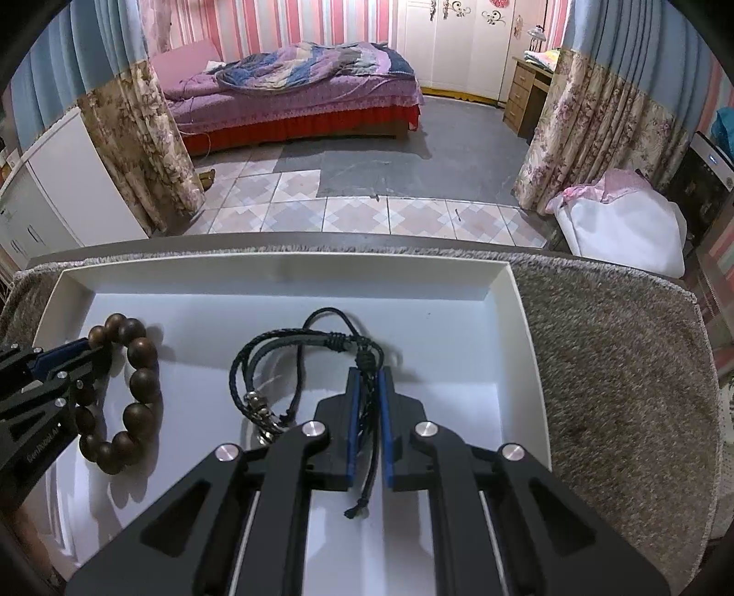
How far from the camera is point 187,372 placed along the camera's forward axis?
12.9cm

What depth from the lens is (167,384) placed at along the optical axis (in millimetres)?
124

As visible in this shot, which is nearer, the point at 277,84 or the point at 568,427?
the point at 568,427

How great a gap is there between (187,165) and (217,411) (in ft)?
4.839

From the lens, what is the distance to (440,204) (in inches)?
53.62

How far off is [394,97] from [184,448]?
1.876 meters

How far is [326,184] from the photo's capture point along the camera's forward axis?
1.443 meters

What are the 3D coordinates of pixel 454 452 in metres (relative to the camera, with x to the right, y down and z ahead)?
(0.022, 0.038, 0.061)

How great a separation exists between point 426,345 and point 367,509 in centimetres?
8.6

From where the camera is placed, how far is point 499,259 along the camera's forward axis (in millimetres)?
171

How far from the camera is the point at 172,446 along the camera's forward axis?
10.7 centimetres

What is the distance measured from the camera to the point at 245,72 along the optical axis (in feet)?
4.351

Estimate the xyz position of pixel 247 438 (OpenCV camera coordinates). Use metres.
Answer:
(-0.057, 0.065, 0.114)

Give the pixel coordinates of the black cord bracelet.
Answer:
(275,353)

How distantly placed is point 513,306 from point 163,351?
191 millimetres

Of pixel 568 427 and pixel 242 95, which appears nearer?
pixel 568 427

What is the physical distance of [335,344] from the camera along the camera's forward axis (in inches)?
5.33

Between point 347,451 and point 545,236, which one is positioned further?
point 545,236
